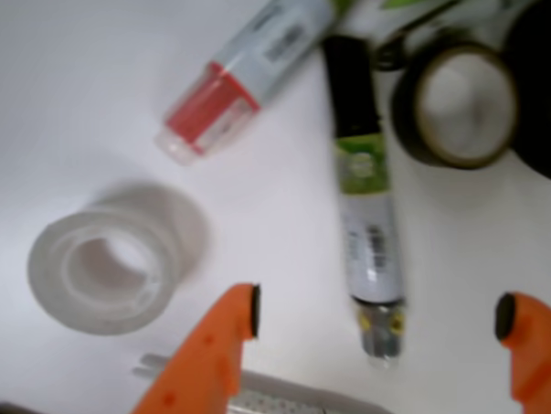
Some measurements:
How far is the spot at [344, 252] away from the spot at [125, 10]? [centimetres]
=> Looks like 12 centimetres.
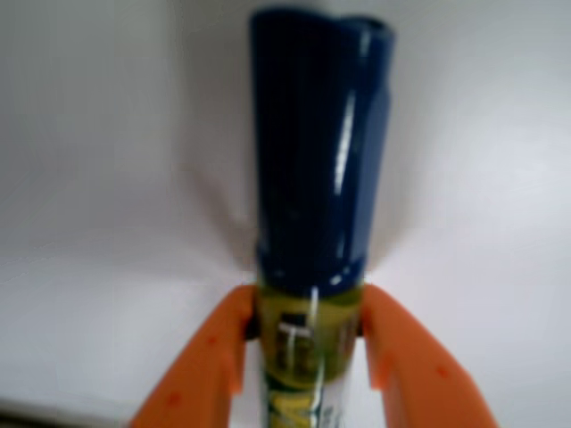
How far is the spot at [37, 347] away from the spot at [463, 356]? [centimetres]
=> Looks like 14 centimetres.
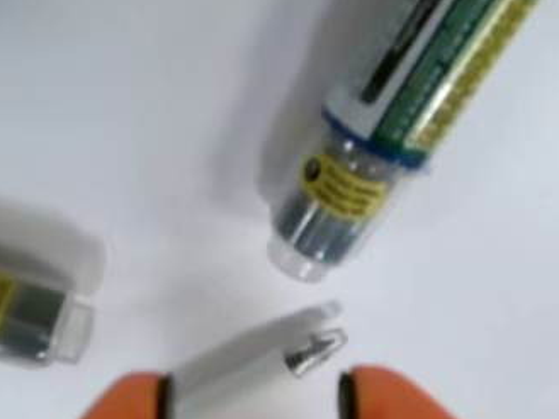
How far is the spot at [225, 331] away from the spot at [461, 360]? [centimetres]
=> Looks like 6 centimetres.
